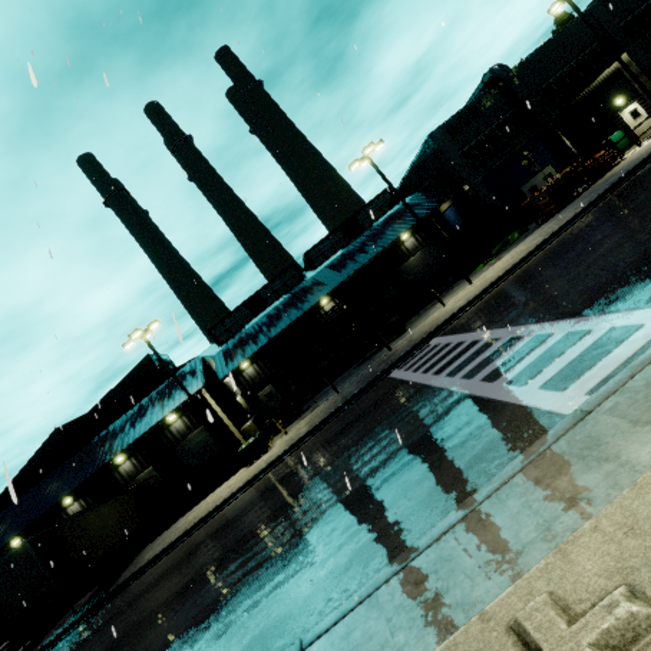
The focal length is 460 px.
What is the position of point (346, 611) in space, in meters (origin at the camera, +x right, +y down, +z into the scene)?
(0.26, 3.80, 6.00)

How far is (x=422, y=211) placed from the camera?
3802cm

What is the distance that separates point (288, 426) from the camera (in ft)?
98.7

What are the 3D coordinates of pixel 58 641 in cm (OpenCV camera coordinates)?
(-1221, 1443, 1990)

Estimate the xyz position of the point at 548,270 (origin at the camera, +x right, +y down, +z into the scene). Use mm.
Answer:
(8222, -2019, 17573)

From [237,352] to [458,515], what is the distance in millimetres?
32854

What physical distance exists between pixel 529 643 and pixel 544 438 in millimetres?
5595

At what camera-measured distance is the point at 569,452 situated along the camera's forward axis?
231 inches

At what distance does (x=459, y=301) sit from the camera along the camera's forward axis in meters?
24.5

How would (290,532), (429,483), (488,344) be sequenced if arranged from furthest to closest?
(488,344) → (290,532) → (429,483)

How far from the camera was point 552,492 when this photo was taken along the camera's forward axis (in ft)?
17.7

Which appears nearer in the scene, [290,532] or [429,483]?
[429,483]

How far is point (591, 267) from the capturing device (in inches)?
545

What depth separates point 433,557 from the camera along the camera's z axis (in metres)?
5.82

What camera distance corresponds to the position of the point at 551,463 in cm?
591

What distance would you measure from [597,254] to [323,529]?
11708 millimetres

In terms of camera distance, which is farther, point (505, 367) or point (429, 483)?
point (505, 367)

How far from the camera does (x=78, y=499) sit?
33.8 metres

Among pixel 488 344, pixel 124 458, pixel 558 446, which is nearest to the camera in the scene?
pixel 558 446

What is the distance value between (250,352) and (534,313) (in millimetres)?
25347

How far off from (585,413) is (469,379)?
6.04 metres

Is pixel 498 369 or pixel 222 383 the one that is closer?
pixel 498 369

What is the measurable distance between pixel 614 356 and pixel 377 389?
42.2ft
